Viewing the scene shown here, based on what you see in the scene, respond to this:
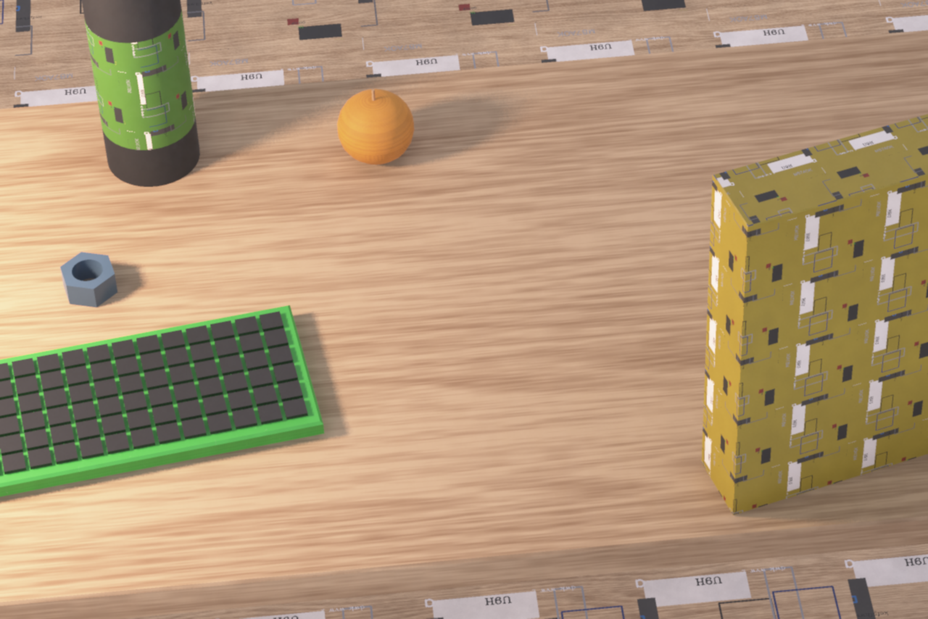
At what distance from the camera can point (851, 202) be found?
187.0cm

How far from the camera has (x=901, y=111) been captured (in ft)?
7.729

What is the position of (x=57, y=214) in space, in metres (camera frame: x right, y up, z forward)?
(-0.326, 0.076, 2.299)

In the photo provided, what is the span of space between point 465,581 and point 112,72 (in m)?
0.510

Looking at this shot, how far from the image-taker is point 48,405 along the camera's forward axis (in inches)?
83.62

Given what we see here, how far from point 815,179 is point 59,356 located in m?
0.620

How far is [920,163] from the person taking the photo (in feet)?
6.192

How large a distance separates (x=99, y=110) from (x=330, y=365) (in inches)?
12.03

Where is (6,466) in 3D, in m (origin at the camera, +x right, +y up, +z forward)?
(-0.333, -0.114, 2.081)

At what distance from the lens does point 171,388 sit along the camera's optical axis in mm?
2136

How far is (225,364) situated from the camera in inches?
84.57

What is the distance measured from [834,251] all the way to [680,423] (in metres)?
0.264

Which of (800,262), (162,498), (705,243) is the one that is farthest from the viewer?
(705,243)

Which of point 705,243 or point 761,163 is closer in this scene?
point 761,163

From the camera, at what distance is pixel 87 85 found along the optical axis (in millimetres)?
3446

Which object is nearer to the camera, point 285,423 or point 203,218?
point 285,423

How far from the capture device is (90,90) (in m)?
3.440

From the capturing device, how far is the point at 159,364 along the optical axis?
7.057 feet

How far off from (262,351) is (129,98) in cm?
24.6

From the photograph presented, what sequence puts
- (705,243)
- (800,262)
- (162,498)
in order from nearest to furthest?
(800,262) < (162,498) < (705,243)

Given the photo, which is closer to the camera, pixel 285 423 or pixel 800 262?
pixel 800 262

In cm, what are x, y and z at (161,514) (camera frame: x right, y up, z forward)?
(-21.9, -14.8, 206.6)

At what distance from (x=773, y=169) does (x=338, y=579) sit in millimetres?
431
